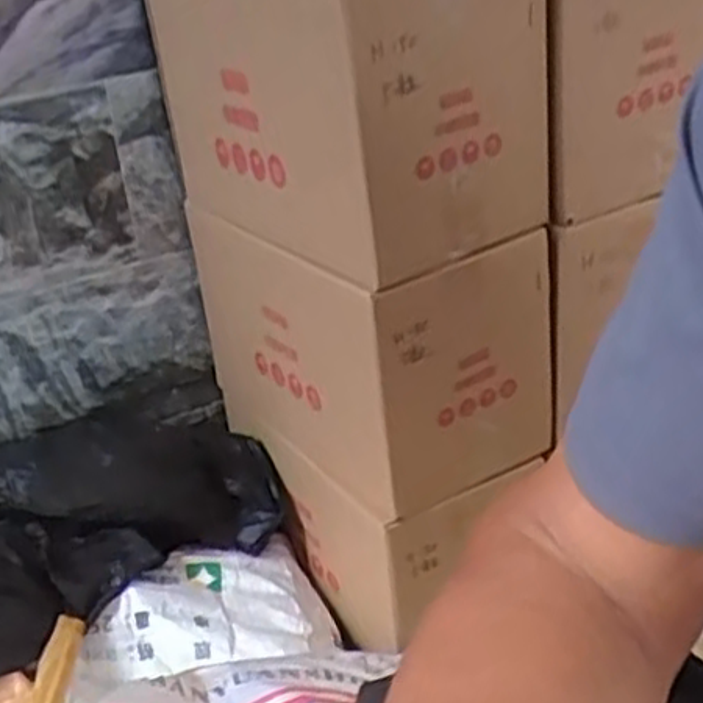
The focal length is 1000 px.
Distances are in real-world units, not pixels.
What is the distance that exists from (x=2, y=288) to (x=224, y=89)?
32.9cm

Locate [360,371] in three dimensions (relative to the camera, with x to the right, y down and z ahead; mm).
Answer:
(8, 20, 1017)

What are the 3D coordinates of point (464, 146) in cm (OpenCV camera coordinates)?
(9.7, -17.6, 88.2)

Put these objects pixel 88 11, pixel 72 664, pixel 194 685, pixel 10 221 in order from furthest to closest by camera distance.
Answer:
pixel 88 11
pixel 10 221
pixel 72 664
pixel 194 685

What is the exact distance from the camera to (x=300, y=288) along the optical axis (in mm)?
1038

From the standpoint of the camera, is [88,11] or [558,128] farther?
[88,11]

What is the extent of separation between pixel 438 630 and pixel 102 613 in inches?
30.04

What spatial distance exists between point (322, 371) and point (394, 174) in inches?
10.15

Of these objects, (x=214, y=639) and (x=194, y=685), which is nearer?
(x=194, y=685)

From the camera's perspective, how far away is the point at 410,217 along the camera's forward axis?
0.864 m

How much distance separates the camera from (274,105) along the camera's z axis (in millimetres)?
897

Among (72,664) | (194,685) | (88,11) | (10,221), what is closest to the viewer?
(194,685)

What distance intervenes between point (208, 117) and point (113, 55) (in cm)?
20.9

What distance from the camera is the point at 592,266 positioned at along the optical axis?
0.997m

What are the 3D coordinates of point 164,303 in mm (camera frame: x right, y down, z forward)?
(-236, -60, 1259)

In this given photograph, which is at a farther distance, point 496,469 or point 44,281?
point 44,281

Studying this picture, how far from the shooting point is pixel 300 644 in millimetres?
1034

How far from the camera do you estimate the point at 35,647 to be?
96.6 cm

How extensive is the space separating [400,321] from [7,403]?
1.657ft

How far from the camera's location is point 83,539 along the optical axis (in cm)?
103.1

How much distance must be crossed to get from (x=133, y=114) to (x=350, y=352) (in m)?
0.439

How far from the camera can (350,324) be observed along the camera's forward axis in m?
1.032

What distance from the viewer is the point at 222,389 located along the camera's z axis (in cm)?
131.3
